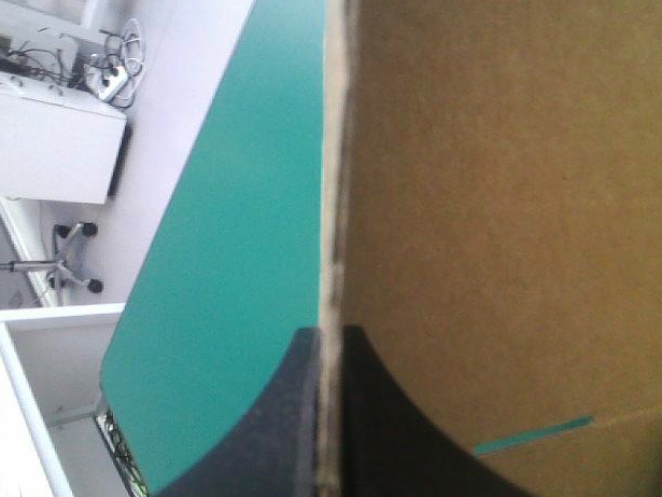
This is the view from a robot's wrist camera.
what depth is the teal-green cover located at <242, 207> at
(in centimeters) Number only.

47.8

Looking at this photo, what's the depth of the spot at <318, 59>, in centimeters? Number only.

42.2

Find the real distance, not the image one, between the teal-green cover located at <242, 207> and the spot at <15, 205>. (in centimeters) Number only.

299.7

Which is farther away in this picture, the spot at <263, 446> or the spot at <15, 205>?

spot at <15, 205>

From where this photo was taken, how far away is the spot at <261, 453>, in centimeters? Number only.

7.2

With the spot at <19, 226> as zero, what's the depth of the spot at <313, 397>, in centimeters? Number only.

-288.4

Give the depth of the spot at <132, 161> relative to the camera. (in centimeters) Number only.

227.3

